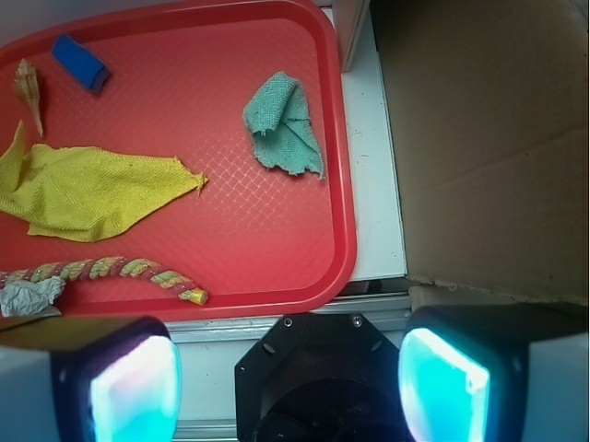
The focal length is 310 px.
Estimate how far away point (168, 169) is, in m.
0.277
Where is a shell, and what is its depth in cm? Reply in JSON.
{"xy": [28, 90], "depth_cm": 27.1}
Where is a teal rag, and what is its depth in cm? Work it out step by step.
Position in the image: (286, 124)
Opposite edges: (267, 81), (293, 175)
Size in the image = sqrt((293 - 267)^2 + (175 - 81)^2) = 98 px
Physical size: about 8.4 cm
Depth = focal length * physical size / size in the image = 310 * 8.4 / 98 = 26.6 cm
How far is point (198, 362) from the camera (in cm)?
27.8
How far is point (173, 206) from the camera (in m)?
0.284
